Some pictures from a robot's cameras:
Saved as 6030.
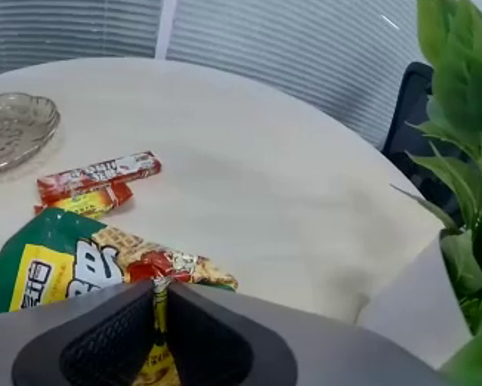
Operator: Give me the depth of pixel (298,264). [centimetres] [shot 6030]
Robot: approx. 21.2 cm
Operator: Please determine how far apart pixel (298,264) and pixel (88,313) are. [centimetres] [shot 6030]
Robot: approx. 18.3 cm
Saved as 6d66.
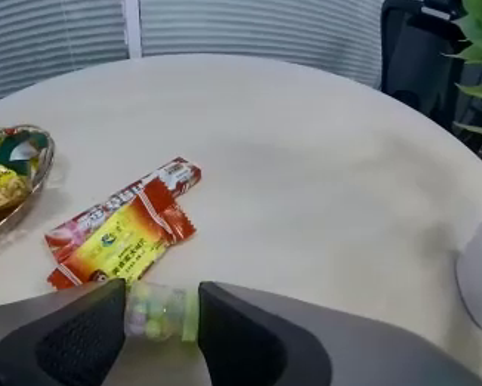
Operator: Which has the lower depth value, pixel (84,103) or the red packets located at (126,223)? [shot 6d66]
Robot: the red packets located at (126,223)
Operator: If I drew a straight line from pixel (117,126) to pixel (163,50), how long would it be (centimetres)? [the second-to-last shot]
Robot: approx. 43.5 cm
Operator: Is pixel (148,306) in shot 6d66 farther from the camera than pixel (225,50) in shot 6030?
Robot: no
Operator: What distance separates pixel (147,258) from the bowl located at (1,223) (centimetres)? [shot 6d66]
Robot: approx. 9.8 cm
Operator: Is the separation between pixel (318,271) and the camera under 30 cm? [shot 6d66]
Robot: yes
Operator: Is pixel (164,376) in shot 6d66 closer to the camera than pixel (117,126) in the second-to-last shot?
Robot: yes
